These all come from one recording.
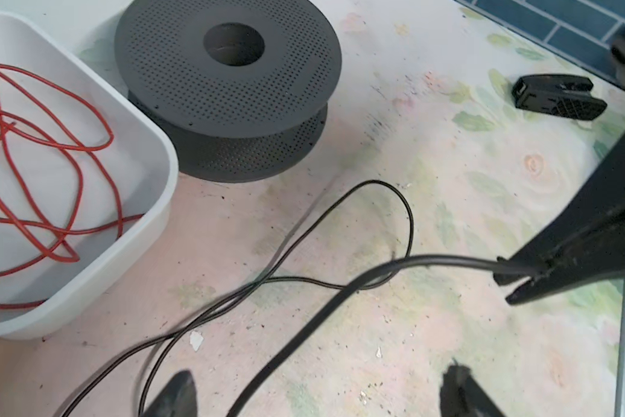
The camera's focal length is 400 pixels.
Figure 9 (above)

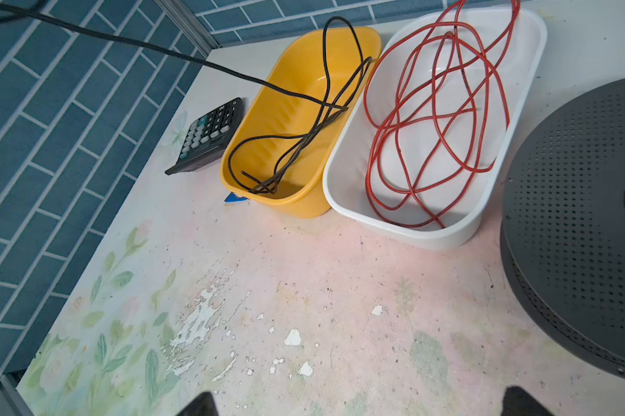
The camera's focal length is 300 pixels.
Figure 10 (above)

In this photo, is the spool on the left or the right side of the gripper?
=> Right
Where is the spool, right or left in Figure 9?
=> Left
